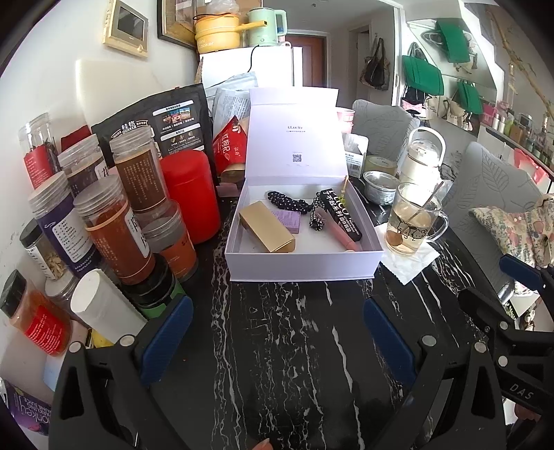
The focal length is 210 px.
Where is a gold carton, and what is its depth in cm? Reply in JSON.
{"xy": [256, 217], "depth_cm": 34.2}
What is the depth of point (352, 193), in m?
0.41
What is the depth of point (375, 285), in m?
0.29
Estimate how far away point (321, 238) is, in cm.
37.3
